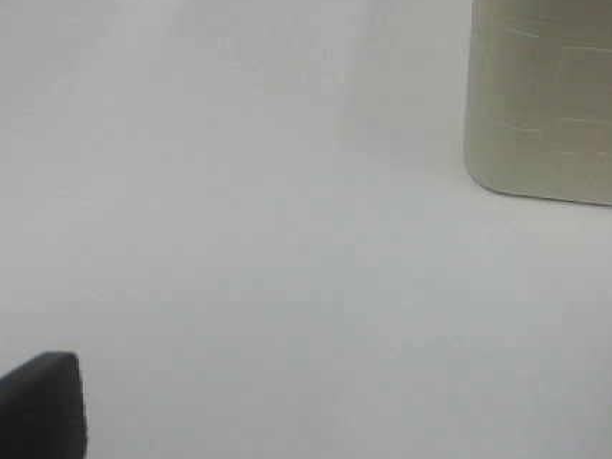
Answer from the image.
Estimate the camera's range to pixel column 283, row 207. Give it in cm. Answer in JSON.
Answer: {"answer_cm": 46.2}
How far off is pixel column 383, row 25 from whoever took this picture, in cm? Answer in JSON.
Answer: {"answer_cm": 58.4}
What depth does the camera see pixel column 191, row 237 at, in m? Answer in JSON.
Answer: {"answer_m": 0.450}
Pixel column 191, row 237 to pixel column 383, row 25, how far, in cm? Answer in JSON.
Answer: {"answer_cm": 25.7}
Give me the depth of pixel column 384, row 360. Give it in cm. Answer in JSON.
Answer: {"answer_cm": 38.7}
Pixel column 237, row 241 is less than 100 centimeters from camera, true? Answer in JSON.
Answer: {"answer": true}
